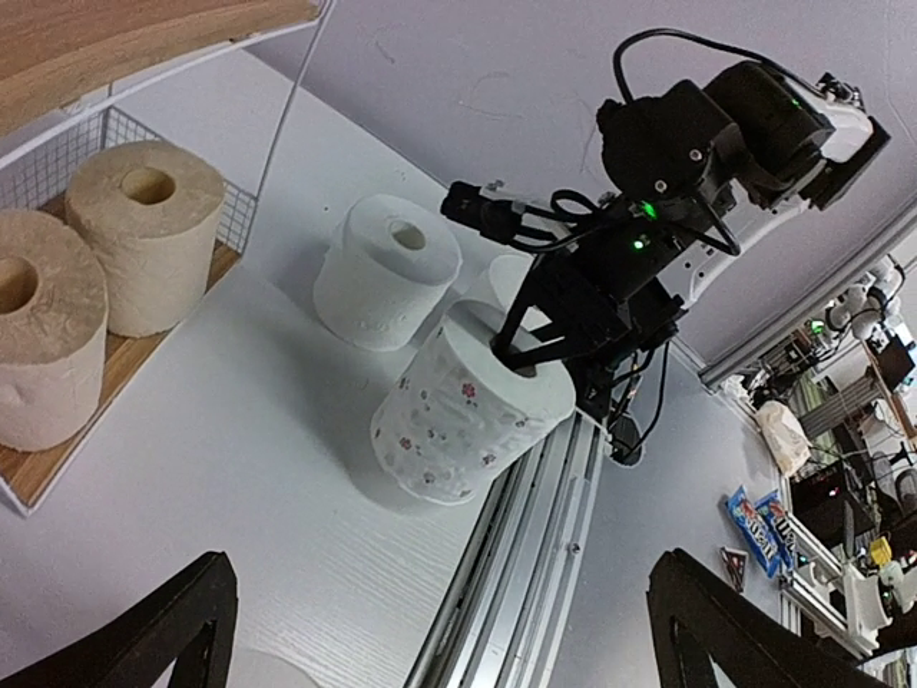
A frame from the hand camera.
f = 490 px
Q1. Relative to the hand, does the plain white roll @ [497, 285] fall on the left or right? Return JSON.
A1. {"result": "right"}

Q2. Does the TCP fall short of the plain white roll @ [497, 285] after 20 cm along its heading? Return JSON.
A2. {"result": true}

